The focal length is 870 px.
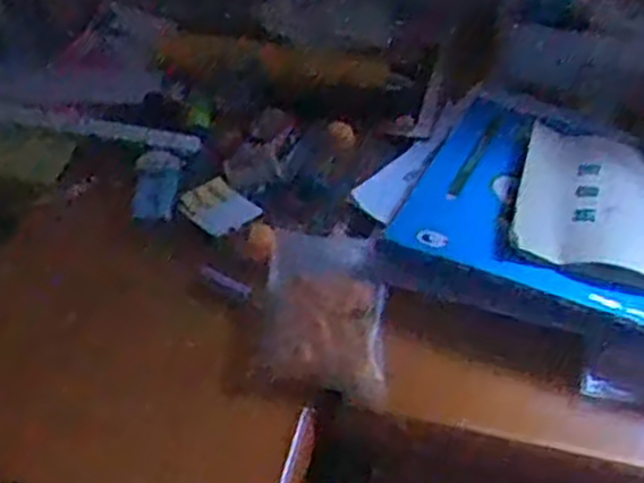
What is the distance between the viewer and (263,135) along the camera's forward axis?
58.3 centimetres

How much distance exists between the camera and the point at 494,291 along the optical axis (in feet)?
1.543

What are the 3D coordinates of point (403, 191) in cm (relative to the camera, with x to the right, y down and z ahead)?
(5.2, -3.3, 56.3)

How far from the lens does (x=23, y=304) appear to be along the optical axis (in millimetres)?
500

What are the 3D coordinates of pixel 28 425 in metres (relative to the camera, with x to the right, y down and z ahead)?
(-0.167, 0.105, 0.498)

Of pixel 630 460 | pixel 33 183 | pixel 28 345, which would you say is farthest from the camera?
pixel 33 183

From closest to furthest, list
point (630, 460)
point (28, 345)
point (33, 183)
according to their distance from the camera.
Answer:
1. point (630, 460)
2. point (28, 345)
3. point (33, 183)

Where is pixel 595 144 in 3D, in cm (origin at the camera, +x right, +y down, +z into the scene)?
(18.0, -6.4, 57.5)

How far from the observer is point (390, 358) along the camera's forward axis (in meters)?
0.445

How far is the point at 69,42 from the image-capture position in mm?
585

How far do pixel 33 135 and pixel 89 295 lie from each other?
13.1 cm

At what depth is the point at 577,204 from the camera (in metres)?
0.542

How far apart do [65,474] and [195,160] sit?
20.3 centimetres

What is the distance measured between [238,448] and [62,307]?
129 millimetres

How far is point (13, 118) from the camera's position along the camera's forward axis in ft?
1.869

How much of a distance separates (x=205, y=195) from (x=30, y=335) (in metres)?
0.130

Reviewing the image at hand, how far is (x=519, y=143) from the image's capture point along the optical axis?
575 mm

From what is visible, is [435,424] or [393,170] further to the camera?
[393,170]

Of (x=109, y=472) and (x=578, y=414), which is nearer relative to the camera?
(x=578, y=414)

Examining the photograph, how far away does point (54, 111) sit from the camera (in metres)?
0.578

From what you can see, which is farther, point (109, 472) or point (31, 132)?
point (31, 132)

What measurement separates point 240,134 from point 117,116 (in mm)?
88

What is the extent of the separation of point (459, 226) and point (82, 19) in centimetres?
28.3
